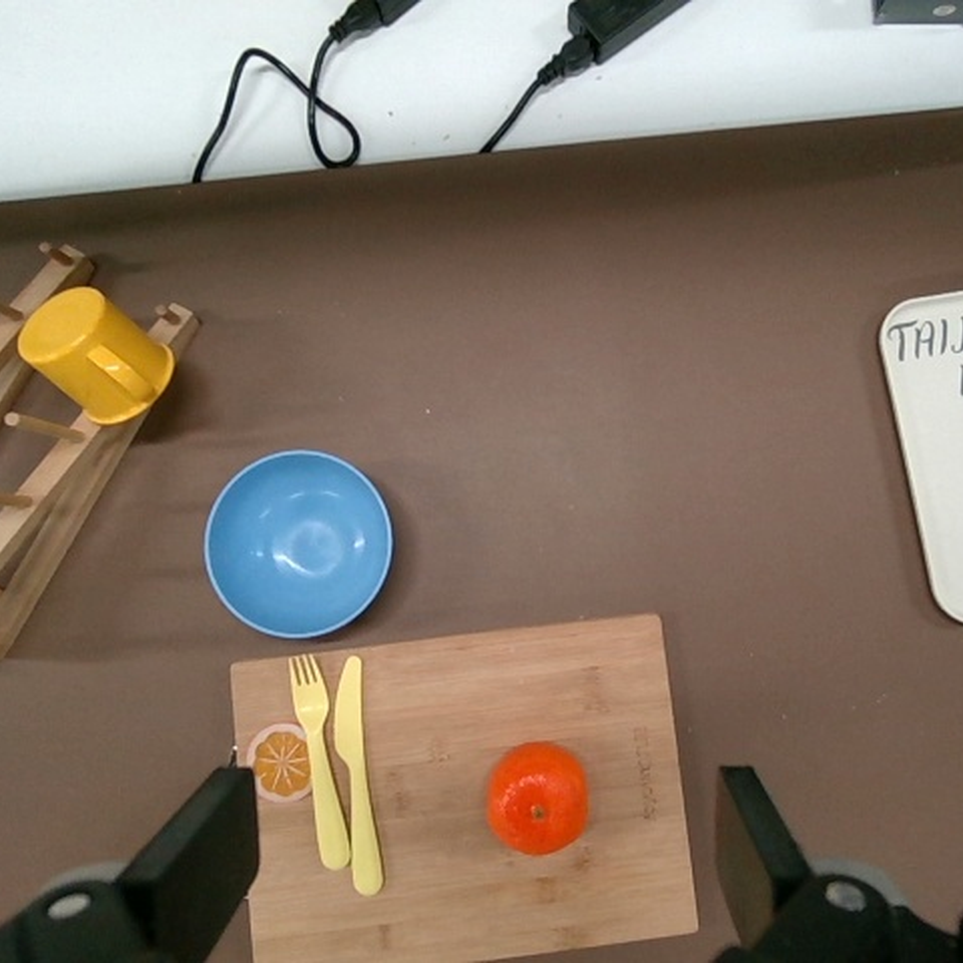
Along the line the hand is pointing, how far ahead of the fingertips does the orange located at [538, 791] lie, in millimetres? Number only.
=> 350
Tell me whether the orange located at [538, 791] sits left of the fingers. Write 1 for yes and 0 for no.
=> 0
